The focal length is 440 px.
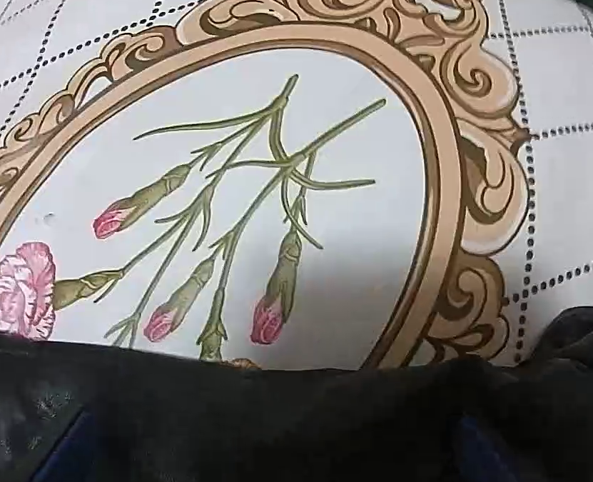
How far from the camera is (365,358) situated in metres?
0.13

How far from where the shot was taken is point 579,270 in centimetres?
13.7

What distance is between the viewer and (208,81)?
16.3cm

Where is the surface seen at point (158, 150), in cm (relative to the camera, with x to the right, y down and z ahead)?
(-5.0, -3.4, 15.5)

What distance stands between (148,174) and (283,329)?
74 millimetres

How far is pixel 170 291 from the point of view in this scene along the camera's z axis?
0.14 metres

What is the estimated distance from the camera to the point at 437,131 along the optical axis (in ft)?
0.51

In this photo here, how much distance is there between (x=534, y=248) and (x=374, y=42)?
0.332 ft

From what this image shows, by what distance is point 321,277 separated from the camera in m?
0.14

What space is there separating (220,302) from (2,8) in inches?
8.74

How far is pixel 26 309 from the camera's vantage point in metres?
0.14

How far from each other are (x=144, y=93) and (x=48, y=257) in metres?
0.07

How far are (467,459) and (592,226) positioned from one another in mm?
104

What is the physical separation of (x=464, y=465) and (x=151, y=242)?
119 millimetres

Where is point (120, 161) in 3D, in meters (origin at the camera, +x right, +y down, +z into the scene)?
(-0.065, -0.031, 0.155)

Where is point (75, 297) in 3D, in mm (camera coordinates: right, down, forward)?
(-78, 19, 141)

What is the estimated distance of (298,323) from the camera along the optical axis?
0.14 m

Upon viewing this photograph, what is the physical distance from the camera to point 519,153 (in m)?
0.15
